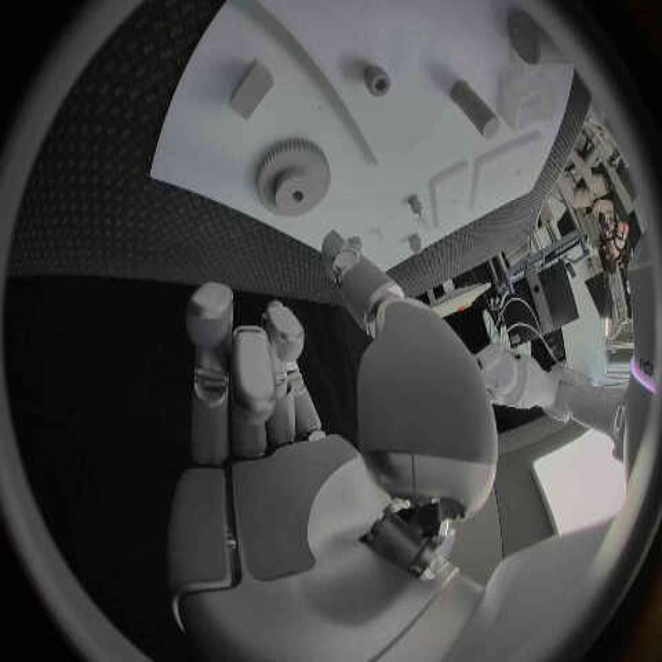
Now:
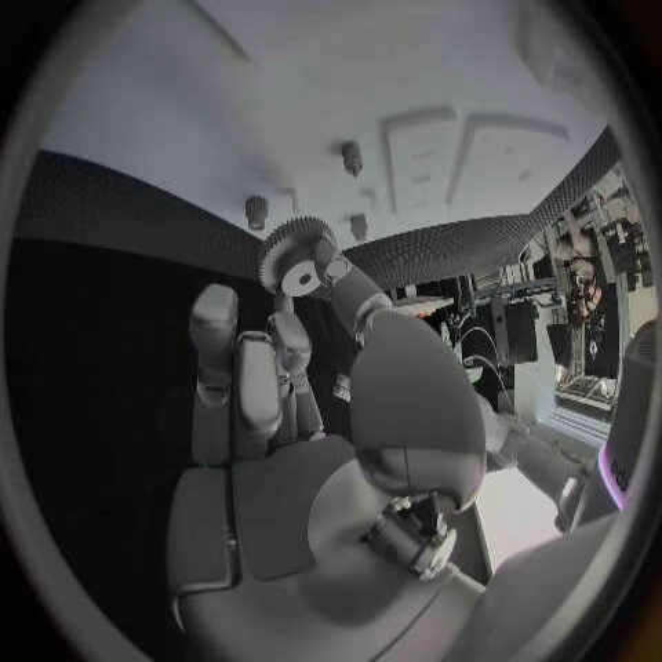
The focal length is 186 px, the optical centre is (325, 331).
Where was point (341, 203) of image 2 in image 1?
[403, 231]
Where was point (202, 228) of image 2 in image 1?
[307, 264]
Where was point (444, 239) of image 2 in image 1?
[472, 233]
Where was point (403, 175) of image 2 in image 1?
[442, 205]
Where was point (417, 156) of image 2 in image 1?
[449, 192]
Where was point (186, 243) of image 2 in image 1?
[290, 278]
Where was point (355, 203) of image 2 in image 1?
[411, 229]
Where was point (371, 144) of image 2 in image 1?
[424, 193]
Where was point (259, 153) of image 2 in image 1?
[363, 211]
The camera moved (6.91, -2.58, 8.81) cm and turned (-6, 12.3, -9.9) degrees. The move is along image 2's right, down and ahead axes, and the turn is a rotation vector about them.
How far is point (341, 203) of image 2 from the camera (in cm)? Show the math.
Same point in image 1: (403, 231)
Lens distortion: too large to triangulate
Depth by eye: about 17.6 cm
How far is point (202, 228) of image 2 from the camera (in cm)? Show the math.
Same point in image 1: (307, 264)
Lens distortion: too large to triangulate
Depth by eye: about 16.7 cm
